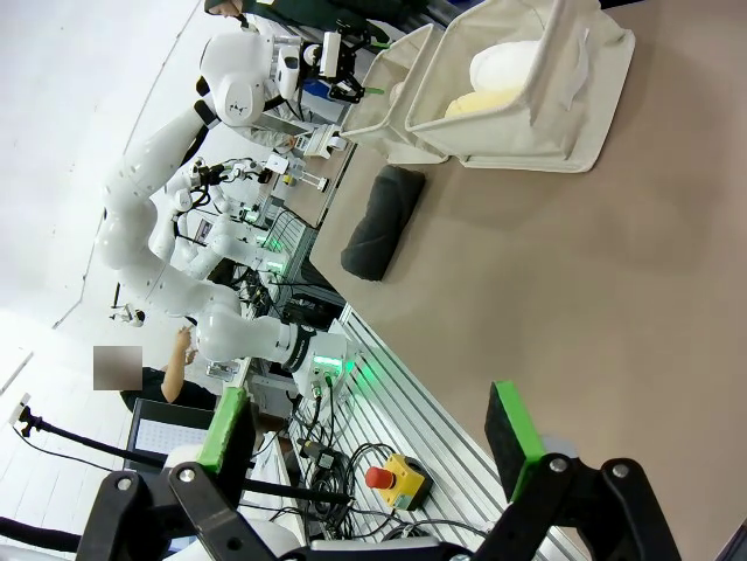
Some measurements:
the dark grey towel at (384,221) physical width (inches): 2.8
the white towel at (514,60) depth estimate (inches): 19.0
the dark grey towel at (384,221) span (inches): 8.2
the dark grey towel at (384,221) depth (from camera) (inches): 28.7
